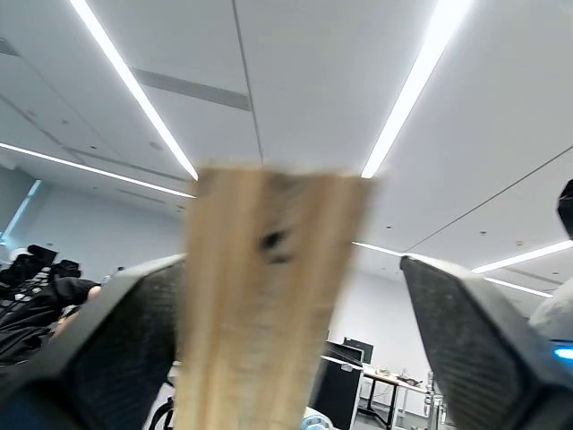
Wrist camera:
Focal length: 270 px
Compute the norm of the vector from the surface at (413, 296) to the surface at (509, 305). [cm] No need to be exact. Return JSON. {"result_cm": 3}
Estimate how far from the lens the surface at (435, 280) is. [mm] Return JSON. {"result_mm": 75}
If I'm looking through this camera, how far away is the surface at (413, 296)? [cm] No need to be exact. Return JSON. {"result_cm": 9}
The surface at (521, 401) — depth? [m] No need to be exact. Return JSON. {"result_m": 0.05}
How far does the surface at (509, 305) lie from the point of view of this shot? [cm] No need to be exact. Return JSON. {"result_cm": 6}
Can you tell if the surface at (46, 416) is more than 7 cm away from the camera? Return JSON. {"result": false}
